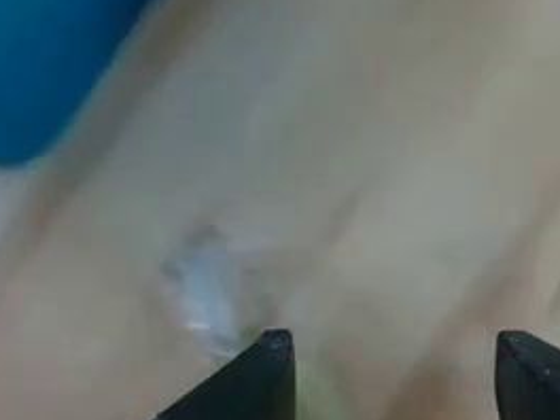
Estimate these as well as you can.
Question: Determine the distance from the surface at x=429, y=340 to the surface at x=64, y=13.
Answer: 4.4 in.

Question: What depth would a depth sensor at the camera report for the surface at x=414, y=289?
Answer: 6.2 in.

Question: Work out how far the surface at x=429, y=340 is from the camera's viewpoint.
Answer: 6.0 in.

Question: Estimate depth: the surface at x=372, y=98.
Answer: 6.9 in.

